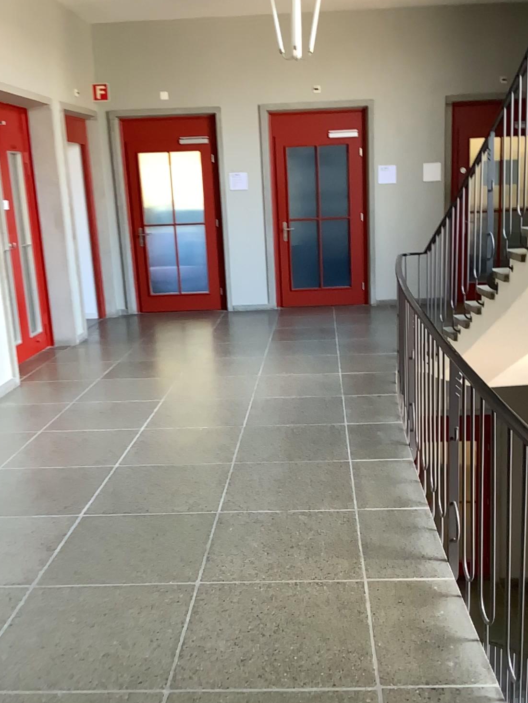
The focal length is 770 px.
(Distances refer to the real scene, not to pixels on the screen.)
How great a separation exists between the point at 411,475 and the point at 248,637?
1.67 m

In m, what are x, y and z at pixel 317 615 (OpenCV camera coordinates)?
(0.20, 1.00, 2.90)

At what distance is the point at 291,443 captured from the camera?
4730 millimetres

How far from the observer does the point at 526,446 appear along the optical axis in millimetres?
2144

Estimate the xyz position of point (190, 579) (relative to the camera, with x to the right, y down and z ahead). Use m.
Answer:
(-0.30, 0.95, 3.19)

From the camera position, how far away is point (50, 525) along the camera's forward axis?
3.75m

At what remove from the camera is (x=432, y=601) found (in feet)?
9.68

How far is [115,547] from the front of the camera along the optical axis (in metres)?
3.50

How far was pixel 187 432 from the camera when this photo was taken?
5.01 metres

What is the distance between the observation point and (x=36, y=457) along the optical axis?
15.3ft

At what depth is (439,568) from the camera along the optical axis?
10.5ft

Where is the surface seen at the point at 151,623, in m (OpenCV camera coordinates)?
(-0.42, 1.02, 2.89)

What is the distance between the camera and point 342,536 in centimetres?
352
